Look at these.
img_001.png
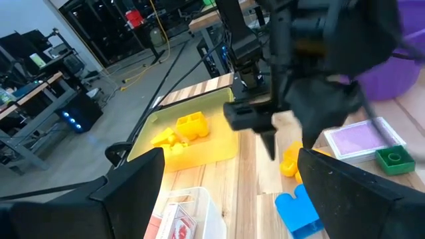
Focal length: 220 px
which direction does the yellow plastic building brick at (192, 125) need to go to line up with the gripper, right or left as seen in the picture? right
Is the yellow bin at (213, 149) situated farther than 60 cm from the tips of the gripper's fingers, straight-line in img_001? no
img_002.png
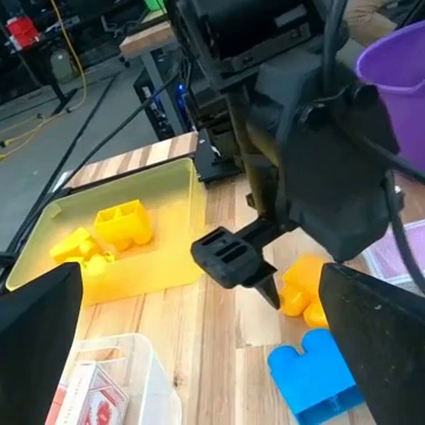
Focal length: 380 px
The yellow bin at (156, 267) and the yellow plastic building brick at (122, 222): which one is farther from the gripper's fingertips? the yellow plastic building brick
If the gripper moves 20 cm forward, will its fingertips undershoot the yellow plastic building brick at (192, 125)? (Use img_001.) yes
